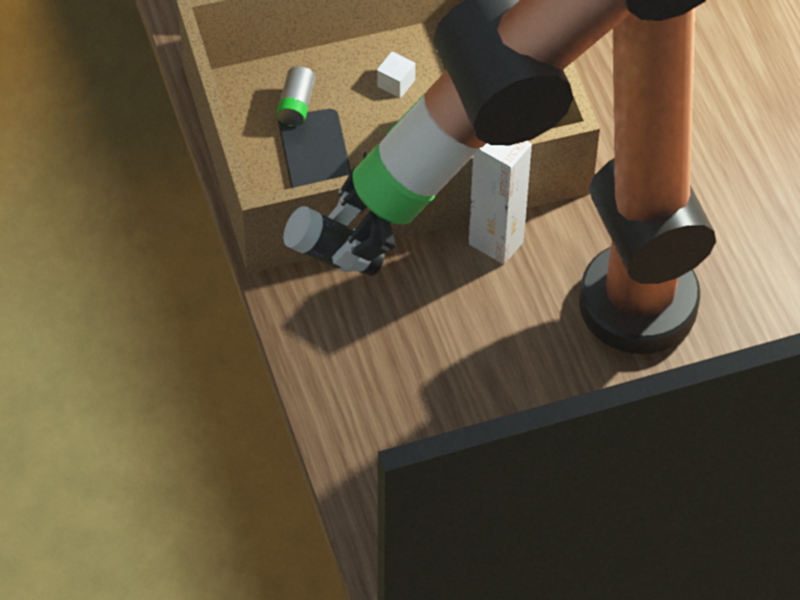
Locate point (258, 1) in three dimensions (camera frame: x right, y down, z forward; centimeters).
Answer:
(-16.0, -33.7, 290.6)

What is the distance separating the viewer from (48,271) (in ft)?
12.574

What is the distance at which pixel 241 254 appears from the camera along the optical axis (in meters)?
2.842

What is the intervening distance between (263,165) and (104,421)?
891mm

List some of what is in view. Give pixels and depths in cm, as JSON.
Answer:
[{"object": "cube", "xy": [396, 74], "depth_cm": 294.0}, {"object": "battery", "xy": [295, 96], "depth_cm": 290.9}]

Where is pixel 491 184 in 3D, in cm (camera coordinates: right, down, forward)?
(9.7, -12.3, 273.3)

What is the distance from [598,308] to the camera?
9.069 feet

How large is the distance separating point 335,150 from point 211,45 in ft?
0.630

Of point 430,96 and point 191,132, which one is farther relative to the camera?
point 191,132

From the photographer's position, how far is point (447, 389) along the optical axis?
274.8cm

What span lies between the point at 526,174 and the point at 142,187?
4.235 feet

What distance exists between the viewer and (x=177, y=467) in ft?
11.972

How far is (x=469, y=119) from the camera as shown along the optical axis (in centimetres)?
235.8

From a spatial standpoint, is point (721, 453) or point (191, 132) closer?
point (721, 453)

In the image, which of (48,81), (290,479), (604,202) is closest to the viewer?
(604,202)

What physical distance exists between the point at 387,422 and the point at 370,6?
52.9 cm

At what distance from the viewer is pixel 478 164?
2.720 meters

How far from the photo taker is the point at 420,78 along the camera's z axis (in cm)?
297.6
